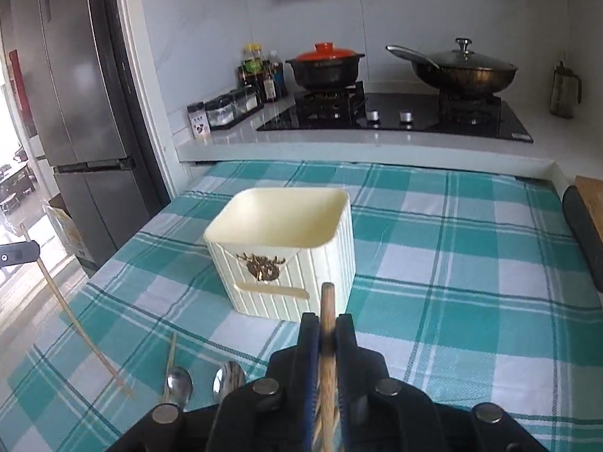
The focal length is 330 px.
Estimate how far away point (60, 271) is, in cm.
227.9
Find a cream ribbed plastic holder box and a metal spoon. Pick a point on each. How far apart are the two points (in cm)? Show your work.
Cream ribbed plastic holder box: at (267, 267), depth ≈ 35.1 cm
Metal spoon: at (229, 379), depth ≈ 32.1 cm
Offset in the image plane ≈ 13.0 cm
Depth offset = 35.1 − 32.1 = 3.0 cm
Straight-line distance = √(offset in the image plane² + depth offset²) = √(13.0² + 3.0²) = 13.3 cm
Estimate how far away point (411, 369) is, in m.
0.330
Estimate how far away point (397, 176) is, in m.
0.682
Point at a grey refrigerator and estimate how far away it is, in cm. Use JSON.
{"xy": [66, 94], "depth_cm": 86.6}
